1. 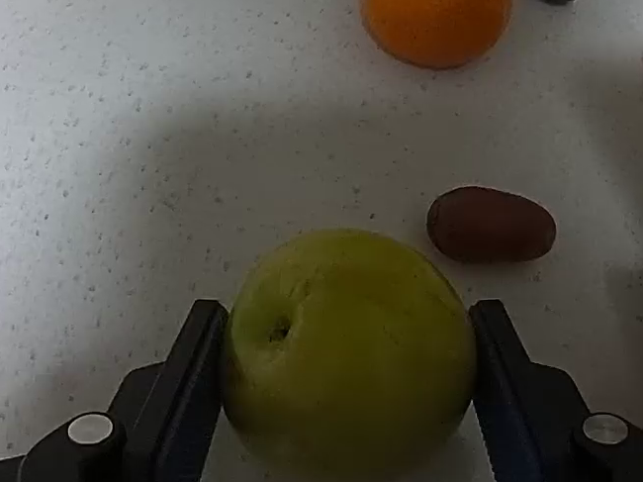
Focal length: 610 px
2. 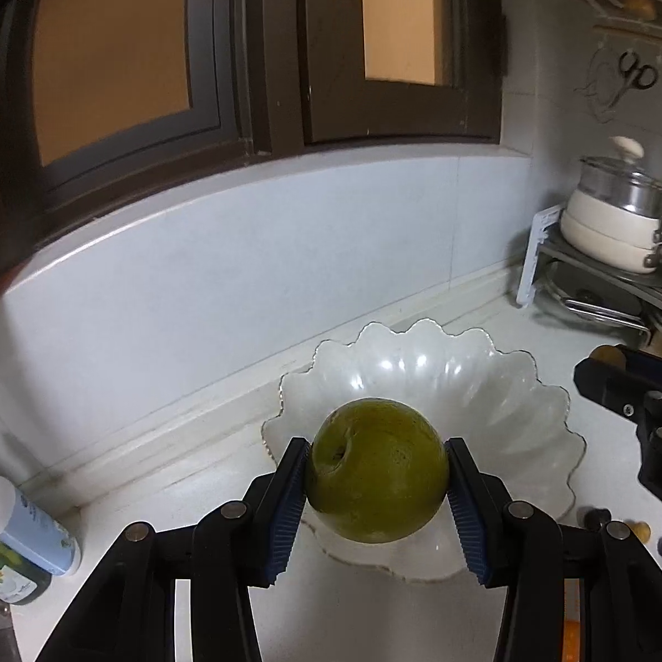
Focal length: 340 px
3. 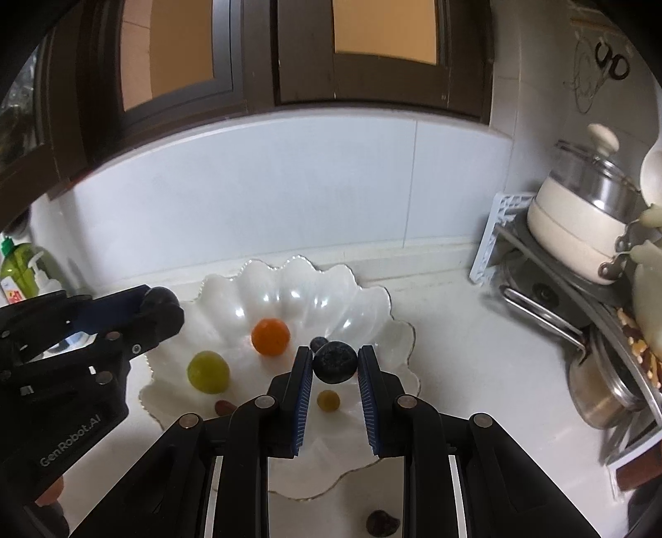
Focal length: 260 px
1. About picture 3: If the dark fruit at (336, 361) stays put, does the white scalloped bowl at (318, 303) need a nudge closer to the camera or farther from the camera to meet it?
closer
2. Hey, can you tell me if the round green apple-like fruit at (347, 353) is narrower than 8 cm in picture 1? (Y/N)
Y
